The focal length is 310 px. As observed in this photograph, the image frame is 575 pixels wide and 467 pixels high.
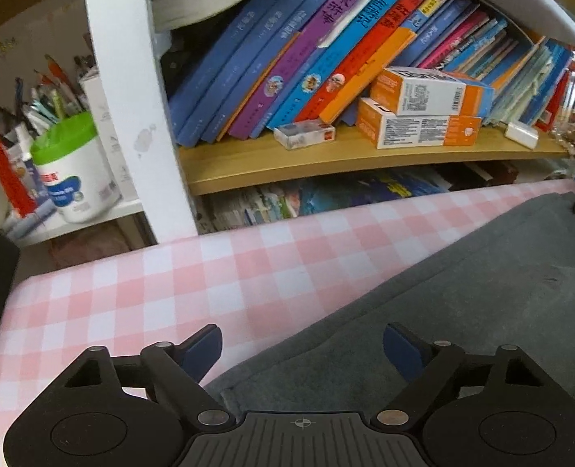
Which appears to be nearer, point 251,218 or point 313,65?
point 313,65

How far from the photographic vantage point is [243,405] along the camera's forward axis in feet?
0.454

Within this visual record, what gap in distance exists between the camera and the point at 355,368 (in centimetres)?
15.7

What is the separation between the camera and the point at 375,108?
0.913 ft

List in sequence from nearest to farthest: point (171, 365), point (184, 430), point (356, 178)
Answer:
point (184, 430), point (171, 365), point (356, 178)

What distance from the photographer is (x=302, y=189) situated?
1.155 ft

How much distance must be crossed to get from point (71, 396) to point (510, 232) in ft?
1.096

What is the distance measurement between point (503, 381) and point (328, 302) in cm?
15.3

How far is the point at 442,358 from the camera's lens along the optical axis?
0.080 meters

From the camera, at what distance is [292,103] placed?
0.292 m

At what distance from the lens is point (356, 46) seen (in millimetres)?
266

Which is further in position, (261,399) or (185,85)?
(185,85)

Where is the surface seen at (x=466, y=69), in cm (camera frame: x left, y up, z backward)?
(-21.8, 21.2, -29.7)

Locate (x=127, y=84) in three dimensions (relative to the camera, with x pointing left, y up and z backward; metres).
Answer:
(0.105, 0.099, -0.165)

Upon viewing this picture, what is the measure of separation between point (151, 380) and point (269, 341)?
0.118 metres

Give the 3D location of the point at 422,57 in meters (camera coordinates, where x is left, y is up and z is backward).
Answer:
(-0.148, 0.203, -0.282)

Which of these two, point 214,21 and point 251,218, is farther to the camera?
point 251,218

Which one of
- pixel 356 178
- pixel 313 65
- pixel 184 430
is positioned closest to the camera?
pixel 184 430

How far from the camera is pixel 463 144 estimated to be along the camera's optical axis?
1.015 ft

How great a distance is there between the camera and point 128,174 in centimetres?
28.2

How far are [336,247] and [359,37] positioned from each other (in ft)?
0.701

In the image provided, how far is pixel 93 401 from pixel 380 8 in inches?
13.96
